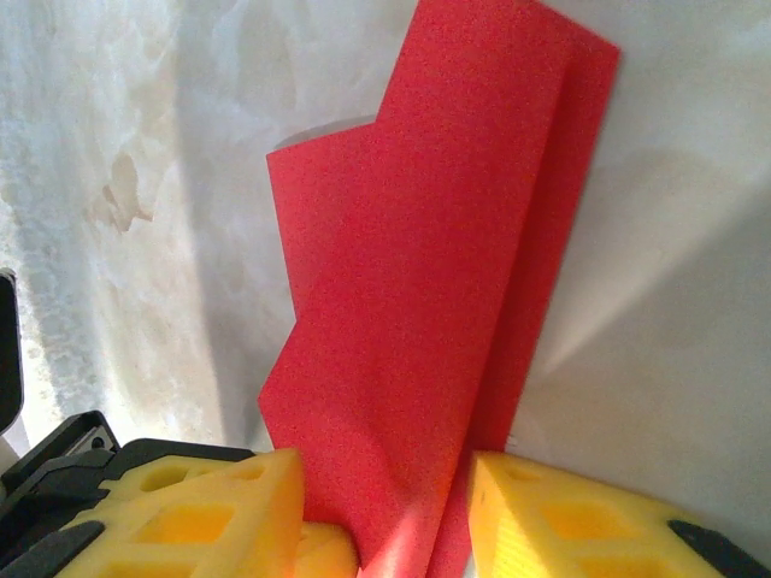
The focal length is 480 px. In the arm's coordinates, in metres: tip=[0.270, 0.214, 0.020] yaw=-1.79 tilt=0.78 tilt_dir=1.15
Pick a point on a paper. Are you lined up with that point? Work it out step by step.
Paper: pixel (423, 301)
Spot straight below the gripper: (399, 465)
Offset right in the picture ≈ 0.003 m
Offset up in the picture ≈ 0.036 m
Picture right, in the arm's axes = (cos(yaw), sin(yaw)) = (cos(-1.79), sin(-1.79)) = (-0.217, -0.976)
Picture up, in the arm's axes = (-sin(yaw), cos(yaw)) = (0.976, -0.217)
Move = offset right · picture right + offset up · picture up = 0.003 · (-0.217, -0.976) + 0.036 · (0.976, -0.217) = (0.034, -0.011) m
Target = tip + move = (0.270, 0.214) + (0.034, -0.011) = (0.304, 0.203) m
Length of the move = √(0.034² + (-0.011)²) = 0.036 m
Lined up (within 0.02 m)? 0.036 ≥ 0.02, so no
